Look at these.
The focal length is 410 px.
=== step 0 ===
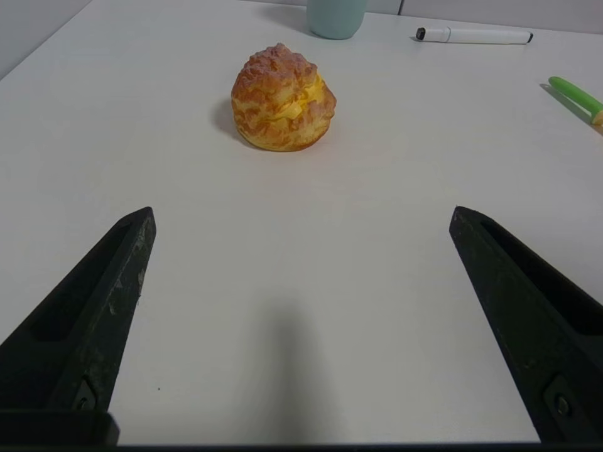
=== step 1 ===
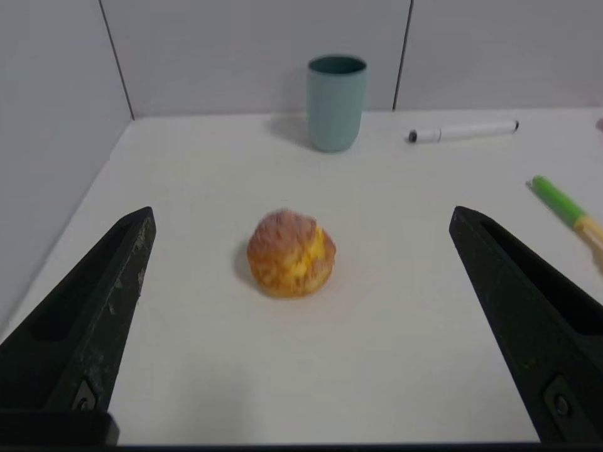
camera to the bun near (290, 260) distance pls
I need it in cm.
Estimated at 33.3 cm.
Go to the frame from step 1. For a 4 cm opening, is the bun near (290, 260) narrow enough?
No.
